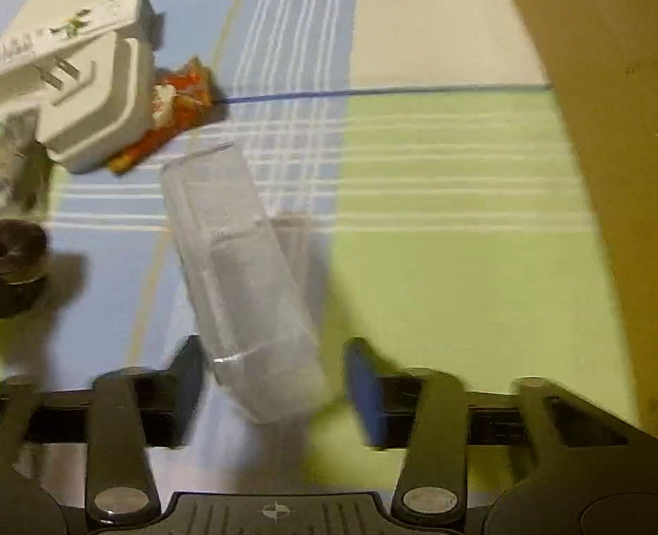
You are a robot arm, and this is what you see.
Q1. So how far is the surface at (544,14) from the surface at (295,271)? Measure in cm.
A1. The distance of the surface at (544,14) from the surface at (295,271) is about 15.9 cm.

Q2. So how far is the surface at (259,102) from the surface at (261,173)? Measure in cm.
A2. The distance of the surface at (259,102) from the surface at (261,173) is about 4.4 cm.

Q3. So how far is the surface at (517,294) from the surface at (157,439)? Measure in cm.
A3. The distance of the surface at (517,294) from the surface at (157,439) is about 14.2 cm.

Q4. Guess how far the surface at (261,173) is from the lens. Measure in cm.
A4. The depth of the surface at (261,173) is 23.3 cm.

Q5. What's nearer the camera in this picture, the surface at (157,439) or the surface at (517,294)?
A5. In the comparison between the surface at (157,439) and the surface at (517,294), the closer to the camera is the surface at (157,439).

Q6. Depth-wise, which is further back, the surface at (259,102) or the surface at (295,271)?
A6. Looking at the surface at (259,102) and the surface at (295,271), the one further back is the surface at (259,102).

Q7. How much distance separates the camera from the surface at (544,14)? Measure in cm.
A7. The distance from the camera to the surface at (544,14) is 20.3 cm.

